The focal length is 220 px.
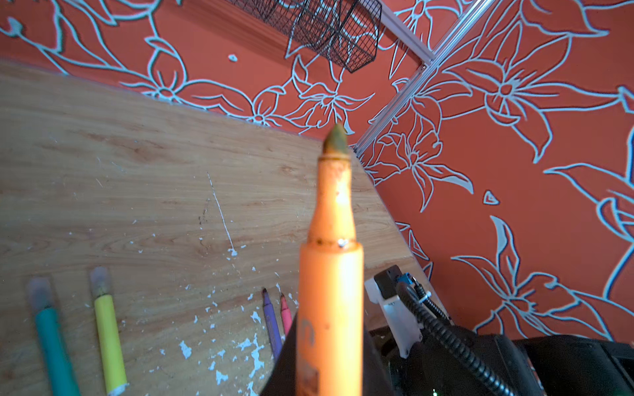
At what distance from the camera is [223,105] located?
0.61 meters

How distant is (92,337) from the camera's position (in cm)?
24.9

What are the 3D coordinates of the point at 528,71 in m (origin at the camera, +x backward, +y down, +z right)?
(-0.577, -0.289, 0.534)

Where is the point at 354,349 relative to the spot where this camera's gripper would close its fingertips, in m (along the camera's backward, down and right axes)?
(0.039, -0.014, 0.009)

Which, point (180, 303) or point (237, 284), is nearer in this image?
point (180, 303)

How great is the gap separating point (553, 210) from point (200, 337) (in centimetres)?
77.0

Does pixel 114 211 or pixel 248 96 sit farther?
pixel 248 96

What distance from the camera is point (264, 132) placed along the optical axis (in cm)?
64.8

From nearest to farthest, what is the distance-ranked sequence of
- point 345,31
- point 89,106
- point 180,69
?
point 89,106
point 180,69
point 345,31

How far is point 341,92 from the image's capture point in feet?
2.39

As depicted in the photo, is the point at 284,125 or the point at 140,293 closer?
the point at 140,293

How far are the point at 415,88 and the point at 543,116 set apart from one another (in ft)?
1.21

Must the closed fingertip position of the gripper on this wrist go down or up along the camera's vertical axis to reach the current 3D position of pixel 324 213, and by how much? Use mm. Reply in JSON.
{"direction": "up", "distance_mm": 45}

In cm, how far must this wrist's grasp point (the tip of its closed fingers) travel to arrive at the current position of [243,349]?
29.6

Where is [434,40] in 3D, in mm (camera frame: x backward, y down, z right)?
(-707, -444, 356)

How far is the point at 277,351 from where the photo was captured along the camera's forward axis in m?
0.33

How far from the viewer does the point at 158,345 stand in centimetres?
27.2

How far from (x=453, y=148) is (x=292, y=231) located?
0.56 meters

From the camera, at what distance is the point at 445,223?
715mm

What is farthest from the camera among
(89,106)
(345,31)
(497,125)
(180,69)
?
(497,125)

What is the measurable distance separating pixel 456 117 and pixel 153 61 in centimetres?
81.6

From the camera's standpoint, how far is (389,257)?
0.63m

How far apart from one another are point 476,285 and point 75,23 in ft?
3.48

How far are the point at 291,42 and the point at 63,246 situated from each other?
553 mm

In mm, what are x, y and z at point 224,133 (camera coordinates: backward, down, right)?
(-557, -134, -245)

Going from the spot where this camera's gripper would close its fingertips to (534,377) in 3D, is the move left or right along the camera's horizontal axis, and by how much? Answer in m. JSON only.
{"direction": "right", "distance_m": 0.153}

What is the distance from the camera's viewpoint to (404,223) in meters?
0.82
